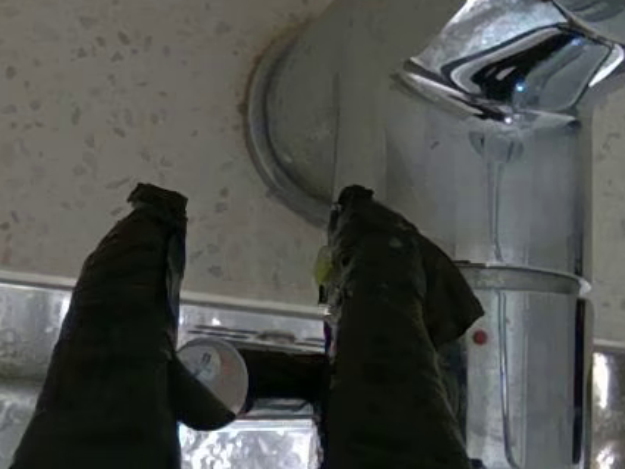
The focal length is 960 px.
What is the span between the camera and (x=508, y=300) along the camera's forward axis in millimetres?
168

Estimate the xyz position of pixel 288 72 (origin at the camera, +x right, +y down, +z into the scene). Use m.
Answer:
(-0.006, -0.037, 0.232)

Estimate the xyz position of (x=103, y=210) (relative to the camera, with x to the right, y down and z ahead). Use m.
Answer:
(-0.050, -0.005, 0.229)

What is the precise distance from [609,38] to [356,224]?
0.05 m

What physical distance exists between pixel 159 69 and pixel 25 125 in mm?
36

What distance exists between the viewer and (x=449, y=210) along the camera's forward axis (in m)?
0.17

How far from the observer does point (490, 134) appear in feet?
0.57

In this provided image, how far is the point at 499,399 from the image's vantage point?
16.7 centimetres

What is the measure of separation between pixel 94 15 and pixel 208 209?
55 mm

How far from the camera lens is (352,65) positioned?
0.19 metres

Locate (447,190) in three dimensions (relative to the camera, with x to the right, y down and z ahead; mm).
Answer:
(23, -7, 173)

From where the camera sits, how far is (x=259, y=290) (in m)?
0.24

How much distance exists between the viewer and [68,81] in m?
0.23

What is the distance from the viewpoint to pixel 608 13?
15.2 centimetres

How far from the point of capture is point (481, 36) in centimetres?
16.4
